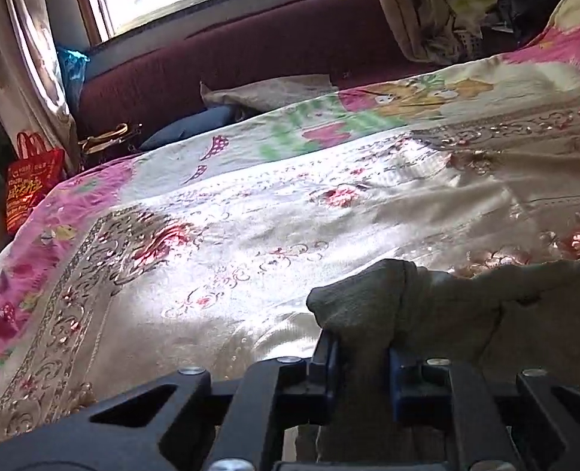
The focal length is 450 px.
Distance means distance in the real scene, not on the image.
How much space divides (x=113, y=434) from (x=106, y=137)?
6.419ft

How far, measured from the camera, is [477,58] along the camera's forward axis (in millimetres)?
1837

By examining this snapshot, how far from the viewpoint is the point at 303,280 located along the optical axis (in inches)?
19.08

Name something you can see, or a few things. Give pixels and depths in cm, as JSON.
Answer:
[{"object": "shiny floral bedspread", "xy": [357, 191], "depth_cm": 62.9}, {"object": "maroon padded bench", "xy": [237, 58], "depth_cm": 196.6}, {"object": "red bag", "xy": [31, 178], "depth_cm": 186.7}]

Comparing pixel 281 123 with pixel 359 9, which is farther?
pixel 359 9

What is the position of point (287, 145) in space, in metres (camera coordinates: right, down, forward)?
(-0.007, -0.186, 0.922)

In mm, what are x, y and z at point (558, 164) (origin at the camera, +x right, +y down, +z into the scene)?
(373, -102, 541)

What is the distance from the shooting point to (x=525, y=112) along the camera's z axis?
28.34 inches

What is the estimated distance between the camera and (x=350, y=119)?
0.954m

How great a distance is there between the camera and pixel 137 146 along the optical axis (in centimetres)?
193.2

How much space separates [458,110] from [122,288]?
68.0 cm

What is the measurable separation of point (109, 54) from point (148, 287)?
1.893 meters

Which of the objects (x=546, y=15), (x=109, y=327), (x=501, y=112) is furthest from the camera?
(x=546, y=15)

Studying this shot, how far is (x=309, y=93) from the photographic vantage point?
178.8 cm

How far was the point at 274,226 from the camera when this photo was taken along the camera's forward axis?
1.993ft

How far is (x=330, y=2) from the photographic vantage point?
1.902m

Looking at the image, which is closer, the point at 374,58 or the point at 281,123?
the point at 281,123

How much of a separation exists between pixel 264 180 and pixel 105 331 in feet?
1.287
